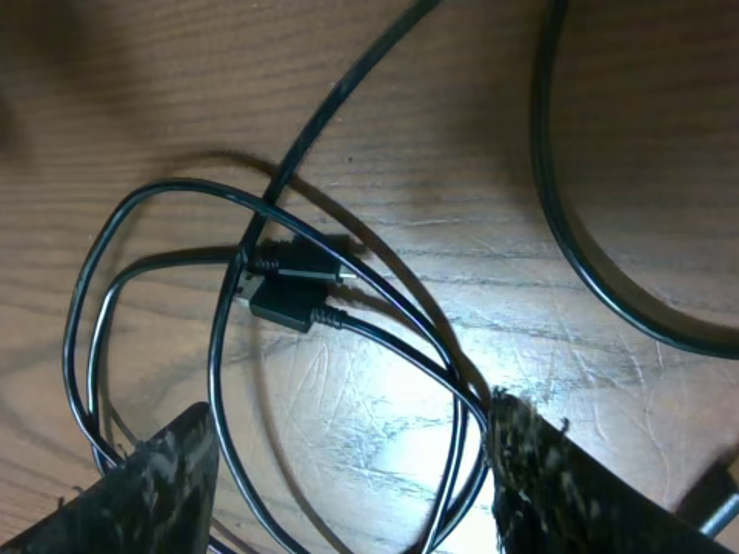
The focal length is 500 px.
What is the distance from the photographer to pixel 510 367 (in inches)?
6.00

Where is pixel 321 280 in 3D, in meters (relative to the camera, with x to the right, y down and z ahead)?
(-0.016, 0.001, 0.160)

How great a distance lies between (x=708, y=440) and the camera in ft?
0.463

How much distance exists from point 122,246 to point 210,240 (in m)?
0.040

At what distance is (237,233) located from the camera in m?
0.169

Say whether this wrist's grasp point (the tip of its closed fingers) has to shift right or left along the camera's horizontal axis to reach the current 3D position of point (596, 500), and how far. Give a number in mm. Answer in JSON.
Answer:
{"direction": "right", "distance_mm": 33}

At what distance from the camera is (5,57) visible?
18.0cm

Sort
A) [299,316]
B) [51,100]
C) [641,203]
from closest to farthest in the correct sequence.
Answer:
[641,203] → [299,316] → [51,100]

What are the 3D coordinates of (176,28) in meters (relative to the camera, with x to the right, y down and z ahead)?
(-0.063, -0.080, 0.157)

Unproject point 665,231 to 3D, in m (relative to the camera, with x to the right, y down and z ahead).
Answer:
(0.076, -0.012, 0.132)

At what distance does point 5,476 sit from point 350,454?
19.4cm

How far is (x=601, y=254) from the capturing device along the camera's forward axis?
138mm

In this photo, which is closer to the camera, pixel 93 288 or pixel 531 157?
pixel 531 157

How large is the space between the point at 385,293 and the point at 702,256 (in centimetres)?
8.4

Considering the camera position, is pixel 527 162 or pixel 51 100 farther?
pixel 51 100

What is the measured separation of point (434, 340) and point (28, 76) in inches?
6.98

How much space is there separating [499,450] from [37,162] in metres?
0.197

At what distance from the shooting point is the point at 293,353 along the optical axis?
0.174 meters

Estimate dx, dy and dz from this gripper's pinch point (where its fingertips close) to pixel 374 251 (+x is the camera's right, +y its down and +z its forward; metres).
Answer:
(0.007, -0.042, 0.061)

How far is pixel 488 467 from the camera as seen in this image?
15.9 centimetres

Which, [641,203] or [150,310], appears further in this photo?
[150,310]

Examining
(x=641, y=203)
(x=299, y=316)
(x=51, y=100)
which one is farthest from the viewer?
(x=51, y=100)

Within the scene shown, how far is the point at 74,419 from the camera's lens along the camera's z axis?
0.216 meters

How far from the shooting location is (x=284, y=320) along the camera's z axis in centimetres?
15.5

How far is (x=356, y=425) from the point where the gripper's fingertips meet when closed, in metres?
0.080

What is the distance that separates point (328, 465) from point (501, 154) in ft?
0.398

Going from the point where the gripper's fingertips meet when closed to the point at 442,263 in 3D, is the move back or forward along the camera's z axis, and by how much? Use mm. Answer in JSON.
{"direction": "forward", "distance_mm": 56}
